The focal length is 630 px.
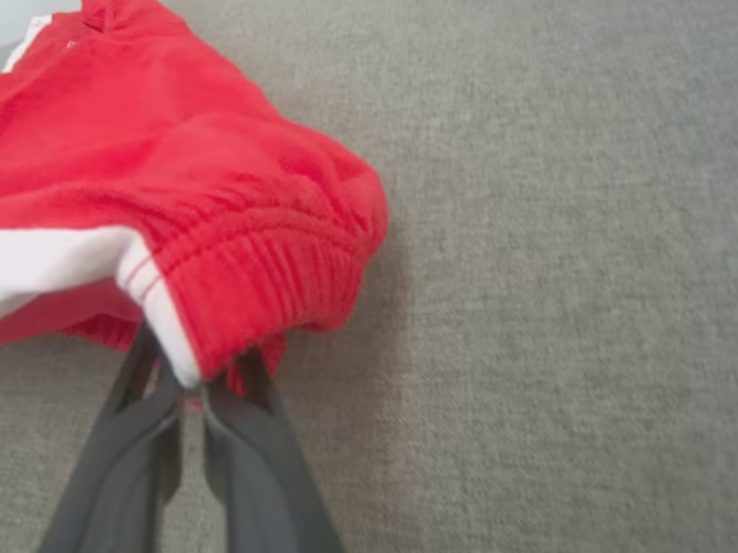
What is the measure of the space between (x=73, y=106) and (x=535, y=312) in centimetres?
20.8

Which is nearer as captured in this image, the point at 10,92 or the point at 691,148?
the point at 691,148

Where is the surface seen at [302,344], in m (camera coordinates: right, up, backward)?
(-0.017, -0.018, -0.163)

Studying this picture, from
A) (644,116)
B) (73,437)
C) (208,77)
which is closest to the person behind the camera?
(73,437)

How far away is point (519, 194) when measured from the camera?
0.179m

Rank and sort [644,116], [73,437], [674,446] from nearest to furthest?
[674,446] < [73,437] < [644,116]

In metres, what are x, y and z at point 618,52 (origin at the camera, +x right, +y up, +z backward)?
(0.072, 0.066, -0.207)

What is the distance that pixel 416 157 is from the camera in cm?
19.6

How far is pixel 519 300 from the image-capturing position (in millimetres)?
159

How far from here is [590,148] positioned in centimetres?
18.4

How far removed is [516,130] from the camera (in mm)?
195

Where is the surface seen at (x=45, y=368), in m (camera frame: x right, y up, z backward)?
(-0.097, -0.028, -0.174)

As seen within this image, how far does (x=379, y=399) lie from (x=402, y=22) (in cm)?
16.3

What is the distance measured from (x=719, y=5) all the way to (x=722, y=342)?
11.9cm

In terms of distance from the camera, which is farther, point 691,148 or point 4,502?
point 691,148

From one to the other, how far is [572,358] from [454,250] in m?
0.040

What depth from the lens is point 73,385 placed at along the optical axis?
0.169 metres

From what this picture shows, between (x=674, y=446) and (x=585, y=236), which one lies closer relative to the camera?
(x=674, y=446)

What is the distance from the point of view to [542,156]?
7.32 inches

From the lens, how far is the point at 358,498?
0.452 ft

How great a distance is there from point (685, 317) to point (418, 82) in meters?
0.115

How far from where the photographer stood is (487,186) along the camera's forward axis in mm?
183

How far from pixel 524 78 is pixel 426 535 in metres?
0.142
